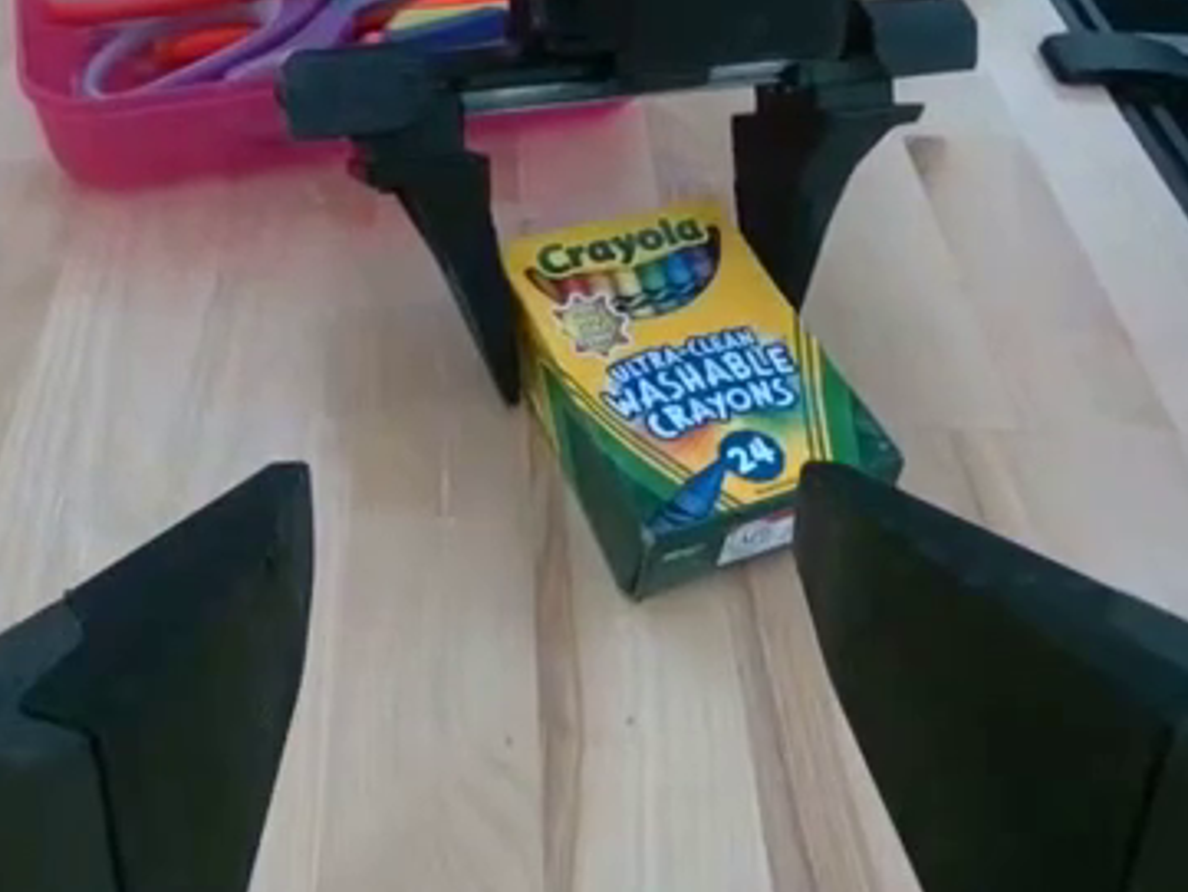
Q1. What would you say the width of the yellow-green cardboard crayon box is? No need to be exact.
A1. about 0.07 meters

Q2. What is the depth value of the yellow-green cardboard crayon box? No need to be exact.
A2. about 0.27 meters

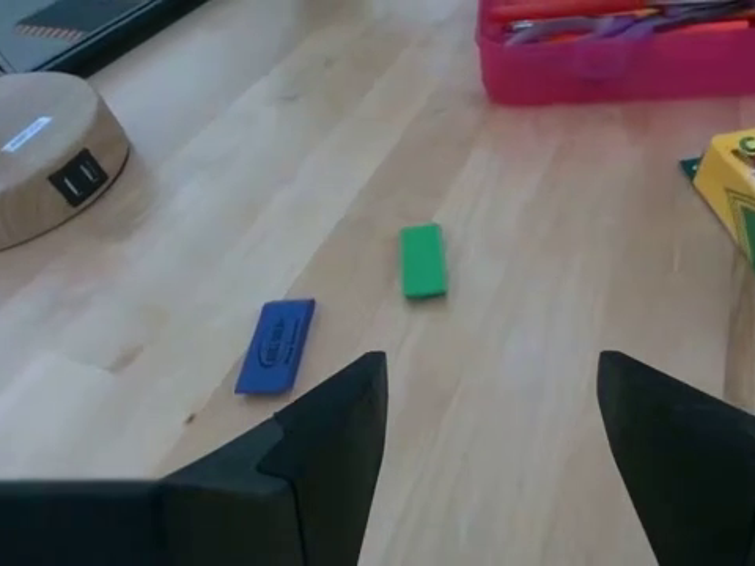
Q3. What would you say the width of the green eraser located at (425, 261) is? No need to be exact.
A3. about 0.02 meters

Q4. What is the depth value of the blue eraser located at (276, 346)? No need to be exact.
A4. about 0.21 meters

